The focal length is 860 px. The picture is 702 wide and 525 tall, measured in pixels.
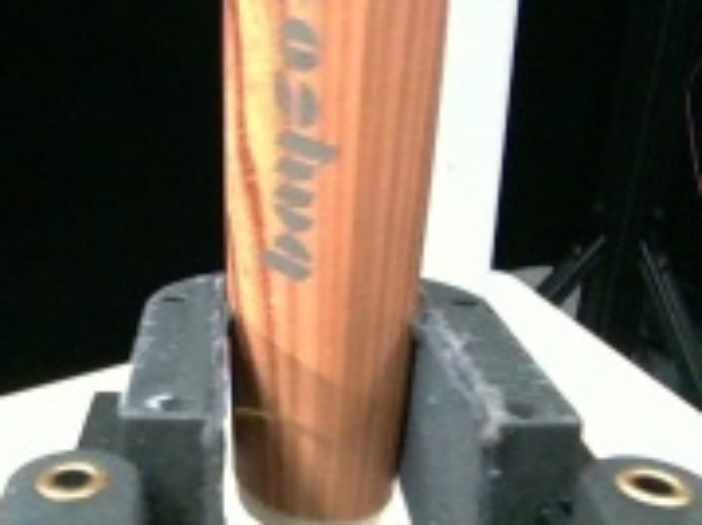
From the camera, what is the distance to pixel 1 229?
3.685ft

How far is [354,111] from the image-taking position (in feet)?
0.274

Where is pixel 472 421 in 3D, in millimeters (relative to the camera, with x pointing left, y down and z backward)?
(-11, 14, -79)

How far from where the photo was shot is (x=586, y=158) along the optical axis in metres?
1.563

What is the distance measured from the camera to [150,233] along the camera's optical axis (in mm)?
1226

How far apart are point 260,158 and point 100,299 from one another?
1216mm

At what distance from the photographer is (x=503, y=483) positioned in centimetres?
7.7

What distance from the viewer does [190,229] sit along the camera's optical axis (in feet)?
4.108

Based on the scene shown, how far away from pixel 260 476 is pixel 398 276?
1.10 inches

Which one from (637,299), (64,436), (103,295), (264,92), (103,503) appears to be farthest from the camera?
(637,299)

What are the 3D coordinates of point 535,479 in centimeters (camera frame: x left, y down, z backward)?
(-1.6, 1.9, -7.7)

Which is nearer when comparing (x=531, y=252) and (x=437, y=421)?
(x=437, y=421)

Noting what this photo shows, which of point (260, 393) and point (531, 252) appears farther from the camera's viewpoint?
point (531, 252)

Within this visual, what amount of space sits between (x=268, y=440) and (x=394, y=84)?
4.1 cm

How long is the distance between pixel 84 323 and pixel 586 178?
911 mm

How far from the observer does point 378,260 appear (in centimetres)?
8.9

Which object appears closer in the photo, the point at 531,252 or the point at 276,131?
the point at 276,131

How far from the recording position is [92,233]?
1.186 meters

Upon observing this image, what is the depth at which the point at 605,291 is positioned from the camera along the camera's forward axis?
61.47 inches

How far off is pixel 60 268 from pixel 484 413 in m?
1.193

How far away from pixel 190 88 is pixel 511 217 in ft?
2.176

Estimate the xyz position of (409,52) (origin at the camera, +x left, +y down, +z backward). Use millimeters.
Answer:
(-5, -20, -84)

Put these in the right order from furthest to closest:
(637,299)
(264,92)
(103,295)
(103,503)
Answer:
(637,299) > (103,295) > (264,92) > (103,503)
